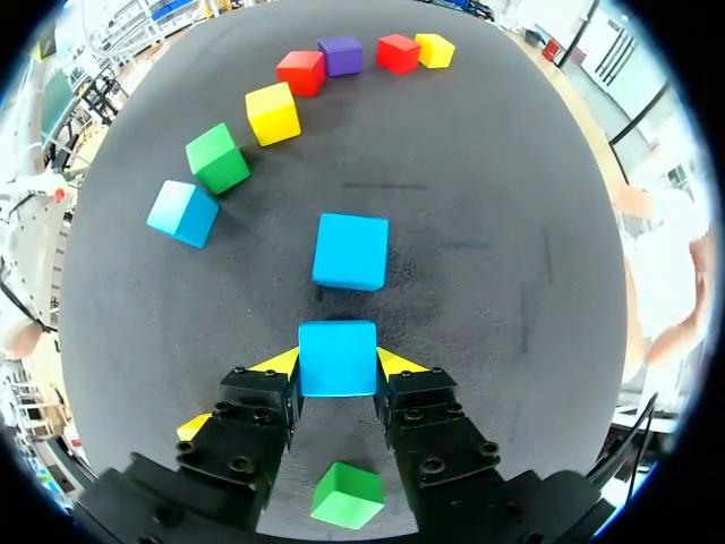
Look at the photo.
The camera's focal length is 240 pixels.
A gripper closing on the blue cube needs an opening of about 3.0 cm.
The estimated depth of the blue cube from the camera is 8.6 cm.
